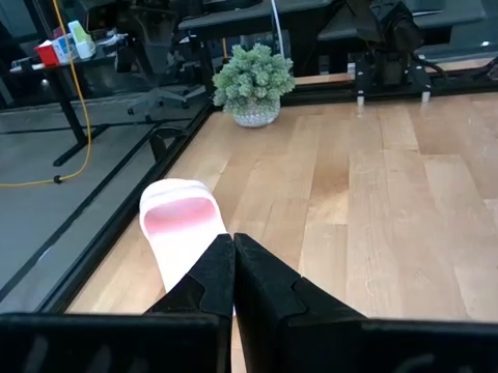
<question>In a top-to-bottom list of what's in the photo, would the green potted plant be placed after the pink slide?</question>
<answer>No</answer>
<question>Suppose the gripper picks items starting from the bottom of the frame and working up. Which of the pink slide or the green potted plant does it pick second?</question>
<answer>The green potted plant</answer>
